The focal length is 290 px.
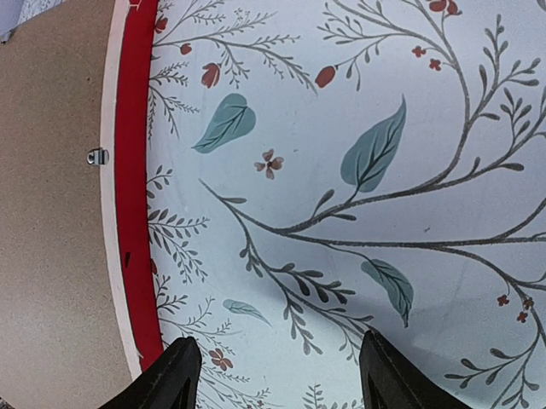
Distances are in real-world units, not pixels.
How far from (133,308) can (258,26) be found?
15.7cm

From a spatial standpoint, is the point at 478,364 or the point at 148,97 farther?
the point at 148,97

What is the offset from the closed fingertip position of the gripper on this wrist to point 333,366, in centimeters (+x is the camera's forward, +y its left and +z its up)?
(0.9, -2.2, -1.3)

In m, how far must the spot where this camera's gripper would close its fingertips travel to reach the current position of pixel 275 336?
0.02

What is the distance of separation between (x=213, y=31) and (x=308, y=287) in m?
0.12

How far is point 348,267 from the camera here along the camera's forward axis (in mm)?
96

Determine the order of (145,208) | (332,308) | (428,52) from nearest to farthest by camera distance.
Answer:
(428,52)
(332,308)
(145,208)

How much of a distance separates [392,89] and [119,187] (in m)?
0.13

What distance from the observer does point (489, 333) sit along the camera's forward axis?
0.07 meters

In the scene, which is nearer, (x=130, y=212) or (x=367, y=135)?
(x=367, y=135)

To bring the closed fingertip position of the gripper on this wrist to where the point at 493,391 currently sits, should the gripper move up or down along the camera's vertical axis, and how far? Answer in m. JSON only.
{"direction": "down", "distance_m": 0.018}

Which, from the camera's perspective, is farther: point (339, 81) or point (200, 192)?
point (200, 192)

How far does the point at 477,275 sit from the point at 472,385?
0.149ft

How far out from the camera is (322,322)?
4.06 inches

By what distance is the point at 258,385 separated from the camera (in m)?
0.12

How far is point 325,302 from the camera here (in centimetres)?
10.2

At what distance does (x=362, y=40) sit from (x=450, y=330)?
0.10m

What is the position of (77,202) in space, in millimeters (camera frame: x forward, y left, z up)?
(173, 140, 1)

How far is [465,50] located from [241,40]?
3.32 inches

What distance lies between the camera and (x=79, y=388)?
22.3 cm

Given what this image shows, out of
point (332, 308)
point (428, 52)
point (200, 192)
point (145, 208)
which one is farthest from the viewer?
point (145, 208)

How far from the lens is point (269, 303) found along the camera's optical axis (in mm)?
114

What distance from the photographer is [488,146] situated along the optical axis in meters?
0.07

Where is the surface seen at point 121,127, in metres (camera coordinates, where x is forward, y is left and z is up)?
(0.131, 0.078, 0.039)

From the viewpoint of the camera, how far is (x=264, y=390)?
0.12 m

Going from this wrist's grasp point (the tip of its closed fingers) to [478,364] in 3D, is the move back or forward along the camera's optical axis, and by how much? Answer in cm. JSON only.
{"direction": "back", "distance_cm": 1.9}

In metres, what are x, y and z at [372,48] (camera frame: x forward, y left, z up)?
(0.083, -0.032, 0.051)
